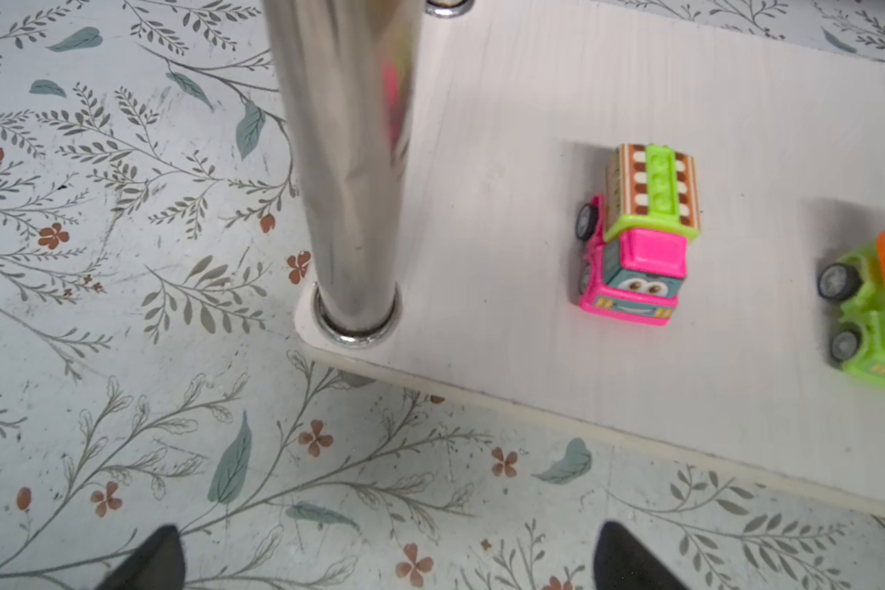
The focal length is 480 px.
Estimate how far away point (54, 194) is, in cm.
25.5
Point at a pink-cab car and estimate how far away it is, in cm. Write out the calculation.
Position in the image: (640, 223)
Endpoints: (578, 216), (687, 246)
Apparent span = √((687 - 578)² + (246 - 216)²) = 113 px
Physical span ≈ 3.8 cm
Depth = focal length · physical span / apparent span = 480 · 3.8 / 113 = 16.1 cm
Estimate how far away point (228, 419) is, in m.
0.212
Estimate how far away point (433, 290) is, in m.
0.171
